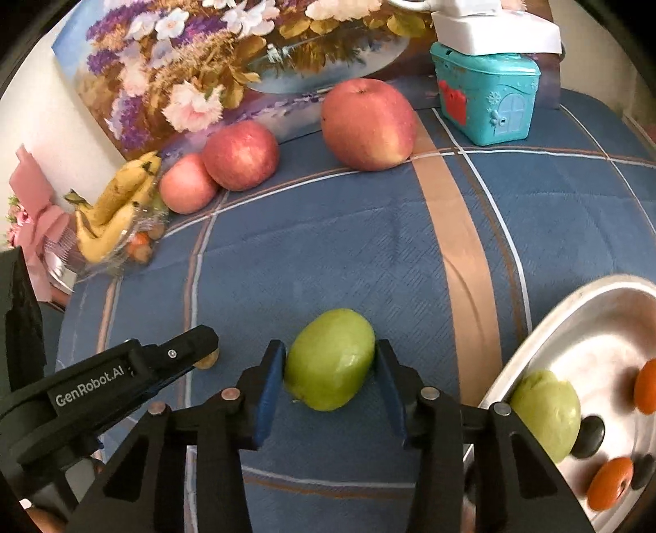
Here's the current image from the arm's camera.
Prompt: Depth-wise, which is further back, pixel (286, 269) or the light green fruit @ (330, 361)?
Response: Pixel (286, 269)

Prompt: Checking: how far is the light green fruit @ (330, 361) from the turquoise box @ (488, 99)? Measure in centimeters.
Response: 20.1 cm

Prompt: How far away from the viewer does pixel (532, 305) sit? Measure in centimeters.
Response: 10.0 cm

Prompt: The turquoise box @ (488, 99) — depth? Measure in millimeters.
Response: 116 mm

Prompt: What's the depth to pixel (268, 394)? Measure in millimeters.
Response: 80 mm

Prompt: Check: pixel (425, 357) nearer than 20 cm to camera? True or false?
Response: True

